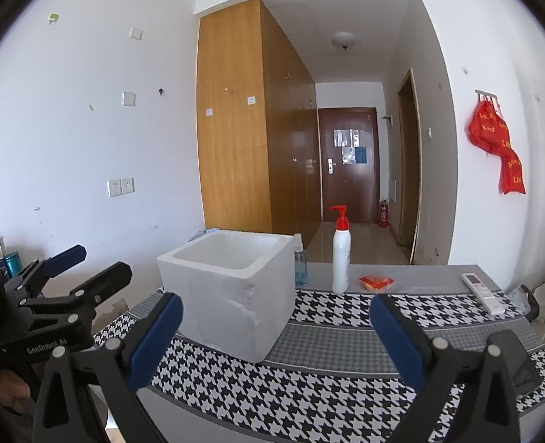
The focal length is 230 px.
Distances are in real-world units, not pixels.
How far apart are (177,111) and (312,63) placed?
228.8 cm

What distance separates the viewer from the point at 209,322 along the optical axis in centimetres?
30.9

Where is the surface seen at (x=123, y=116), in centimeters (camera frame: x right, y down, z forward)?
(-85.1, -61.2, 98.9)

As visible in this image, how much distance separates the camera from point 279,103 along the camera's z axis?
5.605 ft

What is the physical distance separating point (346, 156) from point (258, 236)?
3629mm

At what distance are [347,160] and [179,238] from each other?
3.088 m

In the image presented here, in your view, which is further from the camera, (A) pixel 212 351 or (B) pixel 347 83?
(B) pixel 347 83

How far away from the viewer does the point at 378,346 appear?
0.999 feet

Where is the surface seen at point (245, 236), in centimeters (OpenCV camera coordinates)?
(-5.2, 2.8, 43.1)

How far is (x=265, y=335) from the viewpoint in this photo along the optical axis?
0.307 meters

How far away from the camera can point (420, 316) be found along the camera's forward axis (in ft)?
1.148

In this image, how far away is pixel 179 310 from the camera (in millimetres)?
98

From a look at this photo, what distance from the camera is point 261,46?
130.3 centimetres

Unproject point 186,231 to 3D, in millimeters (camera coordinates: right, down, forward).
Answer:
(-640, 74, 1599)

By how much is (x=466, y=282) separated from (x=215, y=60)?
201.2 cm

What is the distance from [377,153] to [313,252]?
212.4 centimetres

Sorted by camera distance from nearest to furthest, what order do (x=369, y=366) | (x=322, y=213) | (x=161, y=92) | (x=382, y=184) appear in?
(x=369, y=366)
(x=161, y=92)
(x=382, y=184)
(x=322, y=213)

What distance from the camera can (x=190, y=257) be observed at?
1.240 ft

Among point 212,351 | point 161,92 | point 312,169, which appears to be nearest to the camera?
point 212,351

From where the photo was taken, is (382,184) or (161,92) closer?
(161,92)

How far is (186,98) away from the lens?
1469mm

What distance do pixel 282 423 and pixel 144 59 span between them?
1.748 meters

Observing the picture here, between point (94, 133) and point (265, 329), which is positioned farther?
point (94, 133)
